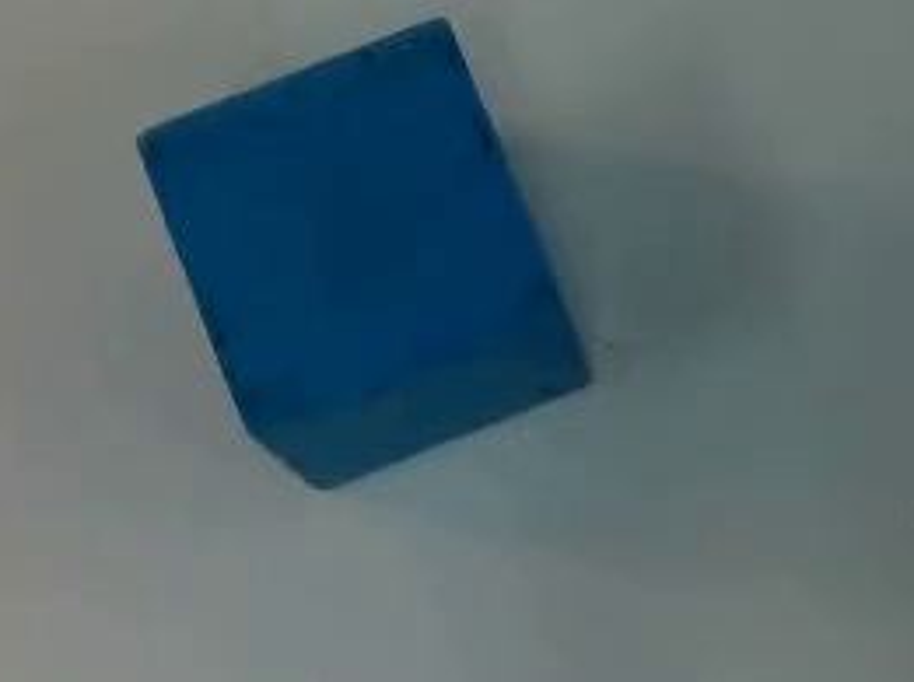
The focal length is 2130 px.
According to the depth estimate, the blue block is 12.1 inches from the camera.
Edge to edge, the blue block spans 1.9 inches.
